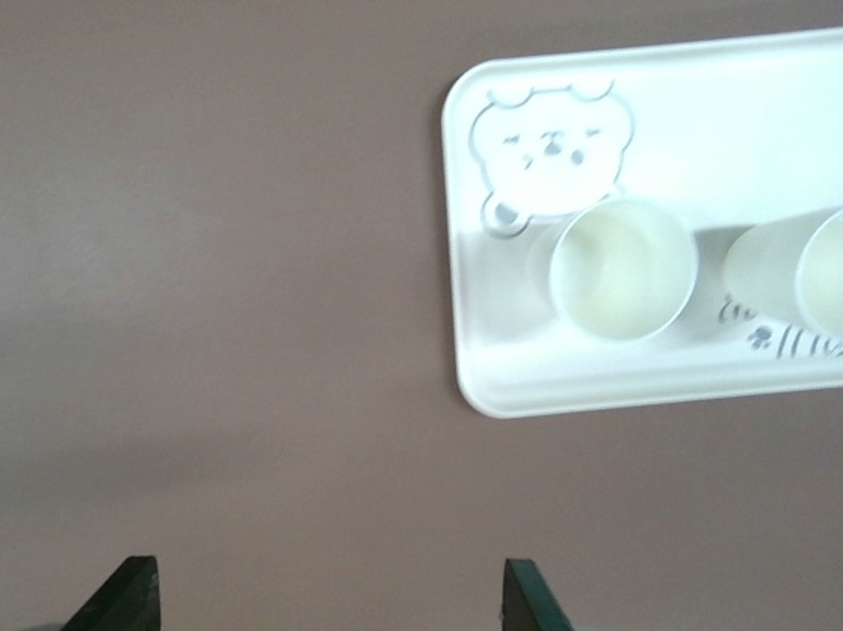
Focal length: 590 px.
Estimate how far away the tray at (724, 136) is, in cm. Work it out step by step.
True span ≈ 22.4 cm
Edges: (636, 48), (669, 401)
Span in pixels = √((669 − 636)² + (401 − 48)²) = 355 px
Depth = focal length × true span ÷ span in pixels = 590 × 22.4 ÷ 355 = 37.2 cm
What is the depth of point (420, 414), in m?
0.401
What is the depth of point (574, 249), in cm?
37.7
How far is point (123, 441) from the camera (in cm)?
40.3
